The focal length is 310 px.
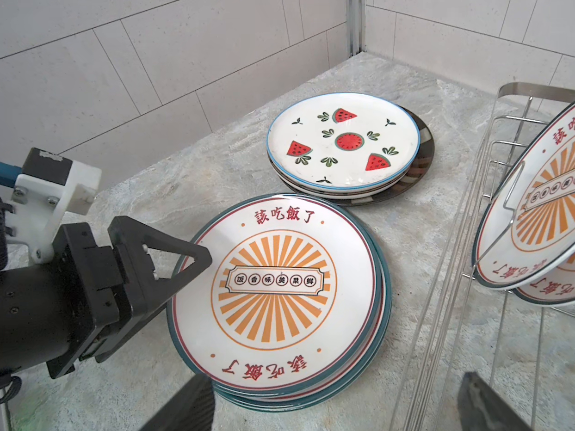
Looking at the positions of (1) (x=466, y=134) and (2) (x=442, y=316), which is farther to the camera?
(1) (x=466, y=134)

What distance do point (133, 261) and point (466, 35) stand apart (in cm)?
60.1

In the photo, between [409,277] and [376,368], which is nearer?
[376,368]

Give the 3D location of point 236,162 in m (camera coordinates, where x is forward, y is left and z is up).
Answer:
(0.490, 0.074, 0.076)

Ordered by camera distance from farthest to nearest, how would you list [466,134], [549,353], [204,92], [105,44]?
[204,92], [105,44], [466,134], [549,353]

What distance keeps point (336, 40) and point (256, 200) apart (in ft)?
1.643

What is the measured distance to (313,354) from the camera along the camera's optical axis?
0.856 feet

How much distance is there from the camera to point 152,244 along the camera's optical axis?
0.817 ft

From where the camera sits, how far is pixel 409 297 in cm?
30.0

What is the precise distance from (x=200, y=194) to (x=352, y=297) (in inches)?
10.57

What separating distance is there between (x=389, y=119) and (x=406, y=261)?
0.709ft

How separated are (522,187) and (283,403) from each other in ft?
0.960

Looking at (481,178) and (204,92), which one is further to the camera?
(204,92)

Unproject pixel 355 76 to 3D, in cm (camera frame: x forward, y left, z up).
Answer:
(60.0, -13.6, 25.6)

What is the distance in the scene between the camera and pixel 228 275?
1.077 ft

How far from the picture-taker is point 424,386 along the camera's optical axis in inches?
9.75

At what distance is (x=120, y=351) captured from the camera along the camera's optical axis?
33.0 centimetres

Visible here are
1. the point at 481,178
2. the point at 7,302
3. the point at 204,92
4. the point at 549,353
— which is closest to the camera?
the point at 7,302

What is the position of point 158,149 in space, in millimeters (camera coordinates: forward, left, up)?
(584, 222, 109)

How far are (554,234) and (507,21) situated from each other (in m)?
0.414

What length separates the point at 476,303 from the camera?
0.924 ft

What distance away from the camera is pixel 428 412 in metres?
0.238

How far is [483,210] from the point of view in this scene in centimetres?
34.8
